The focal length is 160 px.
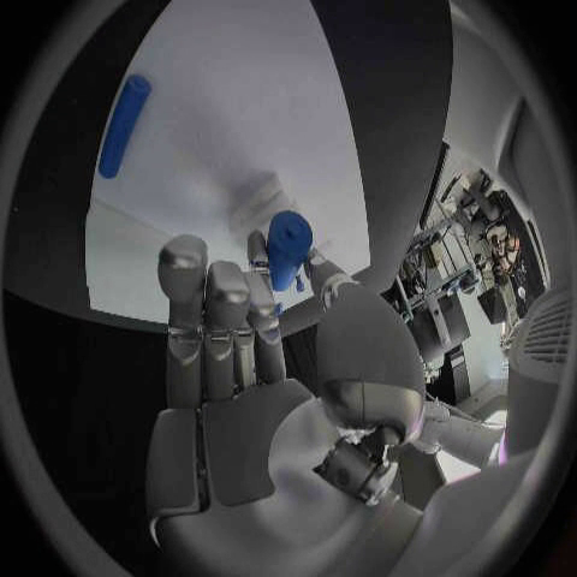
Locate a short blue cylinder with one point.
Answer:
(287,247)

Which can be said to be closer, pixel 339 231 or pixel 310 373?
pixel 339 231

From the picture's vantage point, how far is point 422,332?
0.959 metres

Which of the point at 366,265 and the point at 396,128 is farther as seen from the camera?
the point at 366,265

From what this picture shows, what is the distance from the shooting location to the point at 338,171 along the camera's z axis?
0.123 metres

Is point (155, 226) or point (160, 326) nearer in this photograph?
point (155, 226)

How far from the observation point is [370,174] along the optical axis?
5.22 inches

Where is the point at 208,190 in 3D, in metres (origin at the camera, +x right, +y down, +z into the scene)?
(-0.059, -0.061, 0.109)

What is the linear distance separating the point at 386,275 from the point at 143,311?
0.601m

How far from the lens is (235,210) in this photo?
0.434ft

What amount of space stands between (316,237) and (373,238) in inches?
4.47

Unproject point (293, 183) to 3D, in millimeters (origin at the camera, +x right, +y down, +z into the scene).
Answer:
(8, -70, 125)

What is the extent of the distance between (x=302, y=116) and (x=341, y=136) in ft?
0.116

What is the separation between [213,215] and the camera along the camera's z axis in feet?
0.423

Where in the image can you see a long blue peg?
(125, 126)

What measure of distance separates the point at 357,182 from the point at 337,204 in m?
0.029

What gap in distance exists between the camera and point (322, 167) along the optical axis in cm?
11.7

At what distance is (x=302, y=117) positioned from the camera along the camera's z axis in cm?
8.2

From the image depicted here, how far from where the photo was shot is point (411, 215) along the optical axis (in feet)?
0.674
